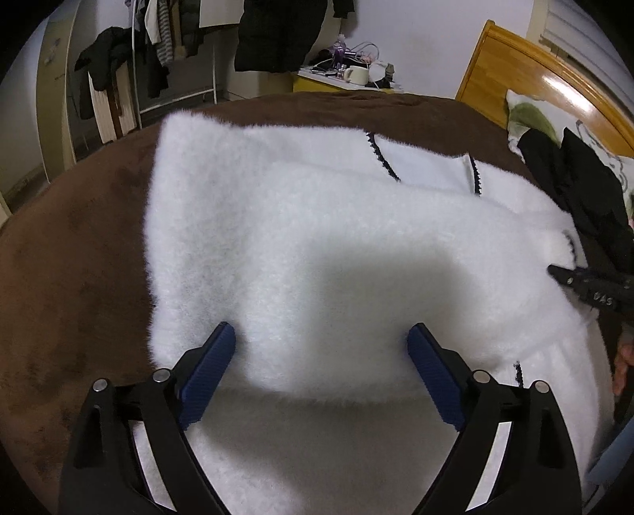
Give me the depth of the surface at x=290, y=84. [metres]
1.113m.
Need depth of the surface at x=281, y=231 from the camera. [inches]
5.0in.
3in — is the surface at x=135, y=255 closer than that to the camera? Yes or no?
No.
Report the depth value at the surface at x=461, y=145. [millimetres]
340mm.
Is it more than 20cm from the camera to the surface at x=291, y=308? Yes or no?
No.
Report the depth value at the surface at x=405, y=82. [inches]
38.4in.
